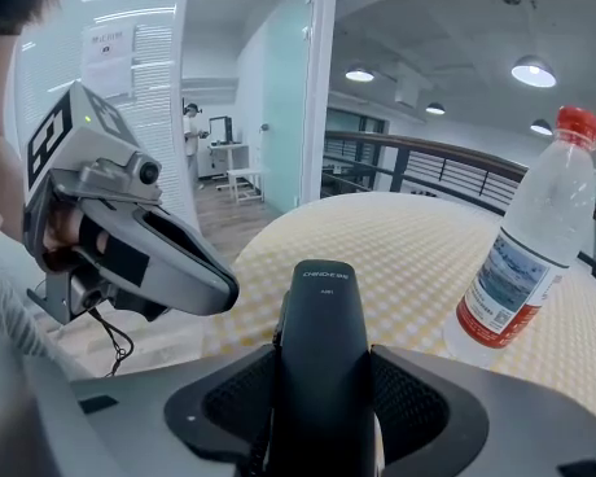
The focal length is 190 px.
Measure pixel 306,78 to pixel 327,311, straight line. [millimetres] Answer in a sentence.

As the crow flies, pixel 306,78 to pixel 327,311 is 1743 millimetres.

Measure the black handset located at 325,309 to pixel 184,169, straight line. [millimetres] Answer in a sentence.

As the crow flies, the black handset located at 325,309 to pixel 184,169 is 1444 millimetres.

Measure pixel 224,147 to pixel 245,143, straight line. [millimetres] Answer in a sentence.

As the crow flies, pixel 224,147 to pixel 245,143 is 443 millimetres.

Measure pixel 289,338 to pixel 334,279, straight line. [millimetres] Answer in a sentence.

As the crow flies, pixel 289,338 to pixel 334,279 is 50 millimetres.

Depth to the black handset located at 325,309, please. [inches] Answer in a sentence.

In this image, the depth of the black handset located at 325,309 is roughly 5 inches.

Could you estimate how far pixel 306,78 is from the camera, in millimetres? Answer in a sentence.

From the viewpoint of this photo, pixel 306,78 is 1292 millimetres away.

